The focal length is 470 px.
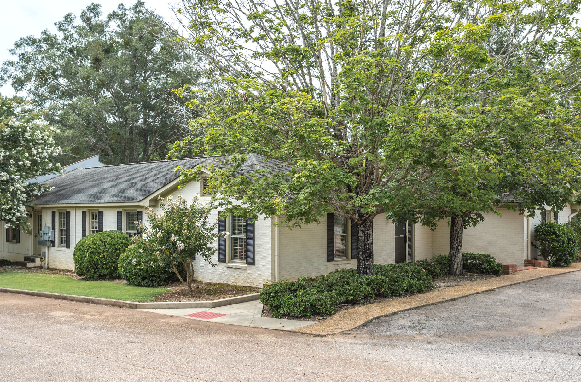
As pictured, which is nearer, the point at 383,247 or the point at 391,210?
the point at 391,210

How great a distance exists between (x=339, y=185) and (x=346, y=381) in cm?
481

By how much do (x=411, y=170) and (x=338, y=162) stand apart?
1.81 meters

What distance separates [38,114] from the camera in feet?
67.6

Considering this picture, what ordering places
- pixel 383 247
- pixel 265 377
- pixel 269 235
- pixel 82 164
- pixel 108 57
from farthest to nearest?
pixel 108 57 > pixel 82 164 > pixel 383 247 > pixel 269 235 > pixel 265 377

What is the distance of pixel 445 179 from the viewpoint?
42.3 feet

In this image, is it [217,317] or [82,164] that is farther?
[82,164]

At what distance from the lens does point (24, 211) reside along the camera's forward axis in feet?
63.6

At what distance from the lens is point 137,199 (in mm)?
16766

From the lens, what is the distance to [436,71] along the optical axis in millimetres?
10872

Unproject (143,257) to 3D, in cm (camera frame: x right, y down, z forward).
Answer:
(-401, 183, 1284)

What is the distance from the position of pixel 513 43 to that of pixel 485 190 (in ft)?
13.0

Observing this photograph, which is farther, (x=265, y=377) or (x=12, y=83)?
(x=12, y=83)

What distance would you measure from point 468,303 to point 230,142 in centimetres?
708

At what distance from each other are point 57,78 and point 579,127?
1542 inches

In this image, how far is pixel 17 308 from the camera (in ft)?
38.2

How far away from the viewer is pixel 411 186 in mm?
11481

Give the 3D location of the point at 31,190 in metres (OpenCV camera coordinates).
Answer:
(-11.24, -0.03, 20.34)

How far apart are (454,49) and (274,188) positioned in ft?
15.5

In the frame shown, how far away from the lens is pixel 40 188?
2075 cm

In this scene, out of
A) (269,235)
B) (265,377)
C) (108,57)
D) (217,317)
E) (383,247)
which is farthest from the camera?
(108,57)

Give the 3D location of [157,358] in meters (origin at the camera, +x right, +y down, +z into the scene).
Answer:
(-2.02, 2.54, 7.13)

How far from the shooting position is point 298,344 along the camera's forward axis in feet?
26.9
